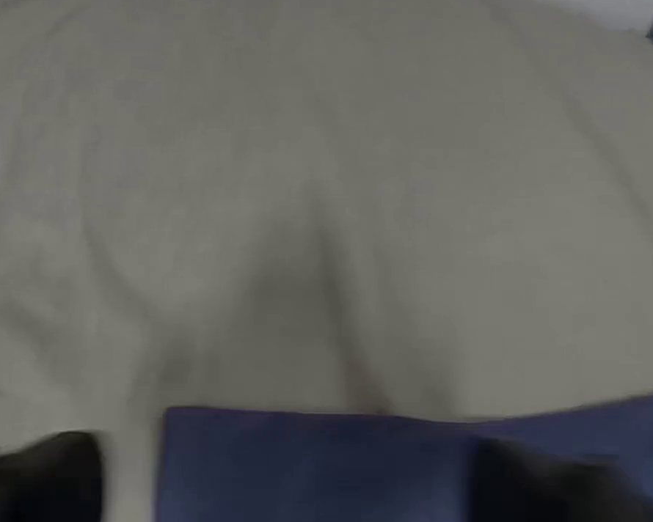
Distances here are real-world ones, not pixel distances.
Query: Let me check the distance from the point at 311,108 to the point at 492,263.
Result: 15.7 centimetres
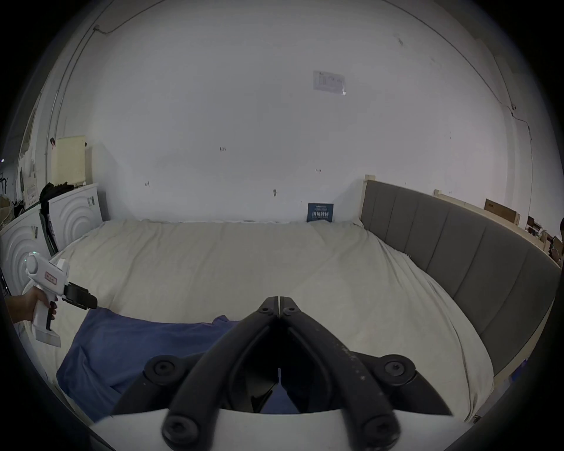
Query: Let me check the distance from the point at 171,196 to the point at 378,111.
Result: 159.9 centimetres
